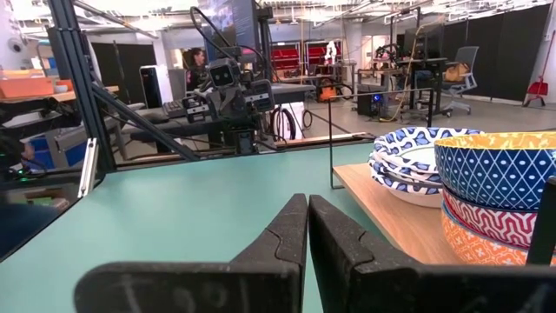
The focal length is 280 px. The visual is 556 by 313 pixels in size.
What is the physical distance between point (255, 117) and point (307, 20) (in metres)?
4.738

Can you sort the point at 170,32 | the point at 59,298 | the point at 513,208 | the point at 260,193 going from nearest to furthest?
1. the point at 513,208
2. the point at 59,298
3. the point at 260,193
4. the point at 170,32

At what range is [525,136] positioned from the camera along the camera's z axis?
266 millimetres

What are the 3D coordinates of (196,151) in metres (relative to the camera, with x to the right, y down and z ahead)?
(-0.266, -0.017, 0.877)

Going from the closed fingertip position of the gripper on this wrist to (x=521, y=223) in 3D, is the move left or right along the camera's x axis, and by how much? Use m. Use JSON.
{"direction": "right", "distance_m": 0.159}

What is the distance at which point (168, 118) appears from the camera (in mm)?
1170

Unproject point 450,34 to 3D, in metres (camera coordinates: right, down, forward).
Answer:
(3.280, -2.392, 5.434)

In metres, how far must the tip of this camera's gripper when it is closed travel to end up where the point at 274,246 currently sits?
0.045

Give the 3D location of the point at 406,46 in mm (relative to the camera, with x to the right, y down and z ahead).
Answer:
(2188, -1952, 4939)

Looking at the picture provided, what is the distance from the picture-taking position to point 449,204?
250mm

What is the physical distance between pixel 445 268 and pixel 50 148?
283.2 centimetres

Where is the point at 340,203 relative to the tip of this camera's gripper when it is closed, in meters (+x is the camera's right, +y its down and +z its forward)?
(0.096, 0.066, 0.400)

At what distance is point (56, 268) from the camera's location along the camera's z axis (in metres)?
0.394

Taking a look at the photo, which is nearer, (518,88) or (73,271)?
(73,271)

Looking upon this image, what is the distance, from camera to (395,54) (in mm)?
5006

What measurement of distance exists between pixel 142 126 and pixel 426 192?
26.26 inches

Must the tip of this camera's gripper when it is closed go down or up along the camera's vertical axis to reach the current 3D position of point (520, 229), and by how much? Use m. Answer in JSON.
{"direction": "down", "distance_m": 0.033}

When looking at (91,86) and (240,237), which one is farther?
(91,86)

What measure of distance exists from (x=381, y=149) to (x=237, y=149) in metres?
0.445

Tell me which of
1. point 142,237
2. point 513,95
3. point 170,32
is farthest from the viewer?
point 513,95

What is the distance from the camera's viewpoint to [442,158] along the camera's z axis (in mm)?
233

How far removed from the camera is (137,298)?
0.116ft

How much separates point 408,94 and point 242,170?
5.276m

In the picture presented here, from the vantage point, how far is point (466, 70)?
539.7 cm

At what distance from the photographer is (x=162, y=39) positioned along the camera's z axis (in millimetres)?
4245

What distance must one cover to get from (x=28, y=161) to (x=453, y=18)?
258.82 inches

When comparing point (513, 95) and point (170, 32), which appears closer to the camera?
point (170, 32)
